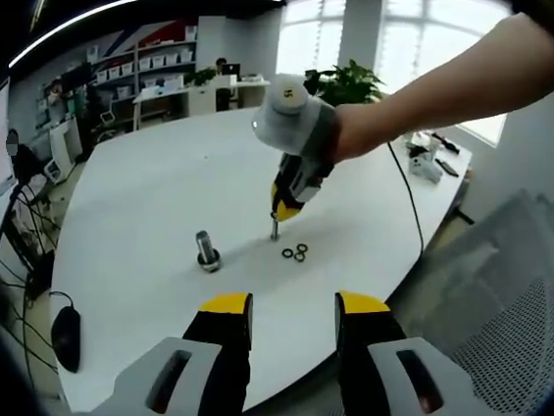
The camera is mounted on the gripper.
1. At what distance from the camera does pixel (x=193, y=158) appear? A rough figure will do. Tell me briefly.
I'd estimate 58 cm.
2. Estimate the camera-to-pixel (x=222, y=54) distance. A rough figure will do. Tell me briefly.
Roughly 387 cm from the viewpoint.
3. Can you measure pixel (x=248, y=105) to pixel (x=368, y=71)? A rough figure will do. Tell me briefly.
Straight line: 317 cm.
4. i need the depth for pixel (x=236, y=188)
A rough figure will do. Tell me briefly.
The camera is 47 cm from pixel (x=236, y=188).
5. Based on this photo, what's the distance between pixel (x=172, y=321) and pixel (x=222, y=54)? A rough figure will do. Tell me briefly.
I get 543 cm.
